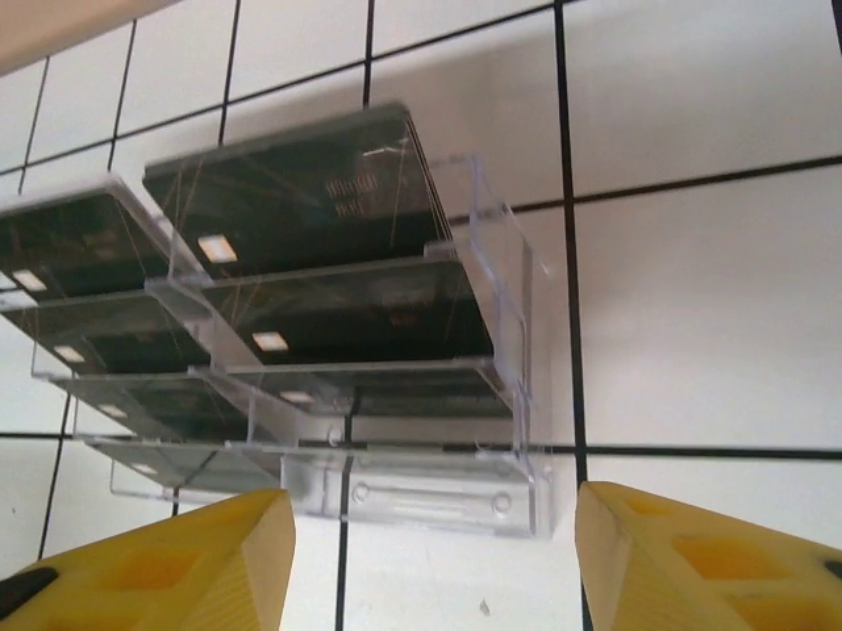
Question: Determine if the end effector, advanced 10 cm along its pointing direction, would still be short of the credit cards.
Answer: no

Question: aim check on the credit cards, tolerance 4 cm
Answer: no

